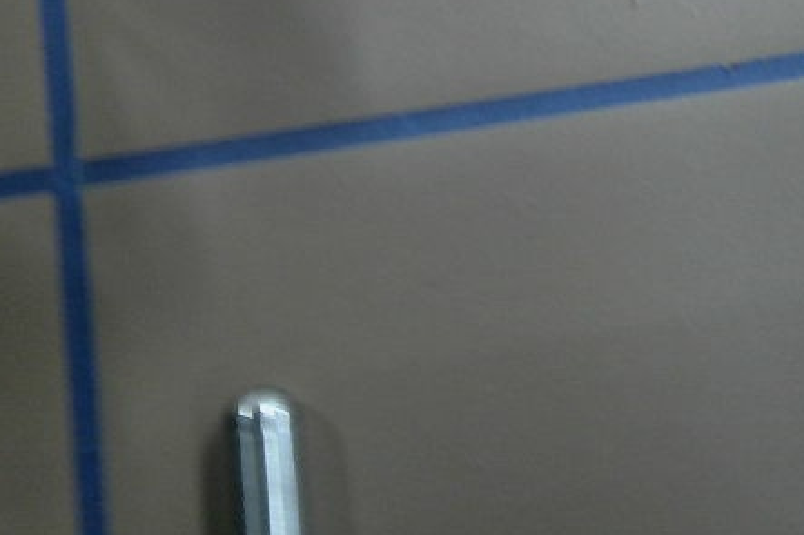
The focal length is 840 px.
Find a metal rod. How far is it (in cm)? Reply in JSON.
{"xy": [267, 418], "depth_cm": 26.5}
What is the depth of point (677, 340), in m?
0.288
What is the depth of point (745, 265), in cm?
29.2
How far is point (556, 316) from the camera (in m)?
0.288
